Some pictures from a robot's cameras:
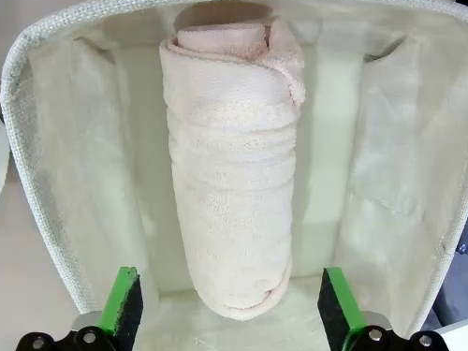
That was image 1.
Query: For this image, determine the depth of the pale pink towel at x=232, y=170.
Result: 0.182 m
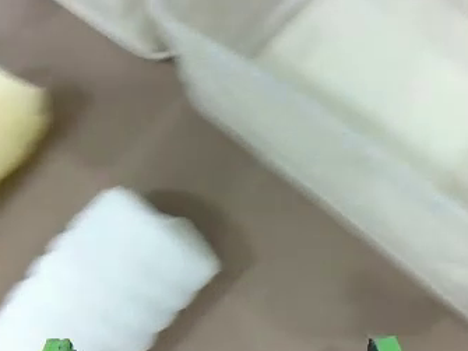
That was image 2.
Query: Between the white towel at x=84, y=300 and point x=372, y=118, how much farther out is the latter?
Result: 0.076 m
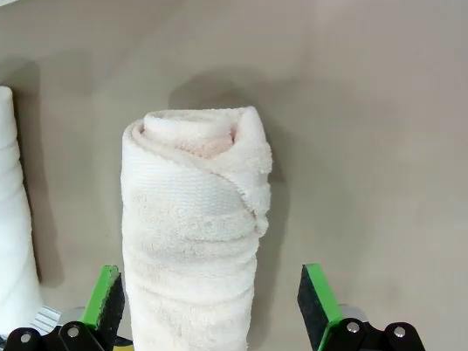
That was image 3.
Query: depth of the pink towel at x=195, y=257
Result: 0.141 m
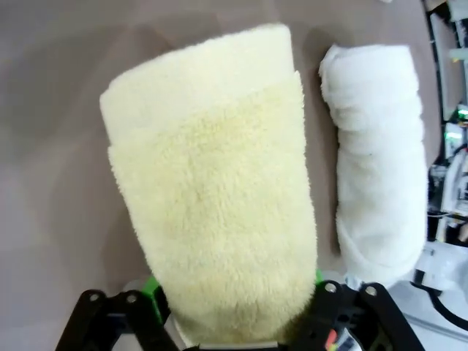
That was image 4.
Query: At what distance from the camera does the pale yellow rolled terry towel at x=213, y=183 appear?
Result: 0.079 m
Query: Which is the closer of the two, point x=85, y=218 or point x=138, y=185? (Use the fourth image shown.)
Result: point x=138, y=185
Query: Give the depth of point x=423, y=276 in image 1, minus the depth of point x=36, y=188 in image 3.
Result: -0.034 m
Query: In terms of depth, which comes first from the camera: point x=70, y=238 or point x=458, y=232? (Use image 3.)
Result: point x=458, y=232
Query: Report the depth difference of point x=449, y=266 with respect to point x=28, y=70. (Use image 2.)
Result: -0.165 m
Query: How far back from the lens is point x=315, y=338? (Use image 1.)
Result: 0.276 m
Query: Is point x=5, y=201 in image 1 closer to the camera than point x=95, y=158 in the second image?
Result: yes
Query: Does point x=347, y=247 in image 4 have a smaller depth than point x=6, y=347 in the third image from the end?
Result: yes
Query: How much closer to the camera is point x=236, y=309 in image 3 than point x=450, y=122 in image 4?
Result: 0.987 m
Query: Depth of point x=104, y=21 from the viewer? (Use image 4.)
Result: 0.104 m
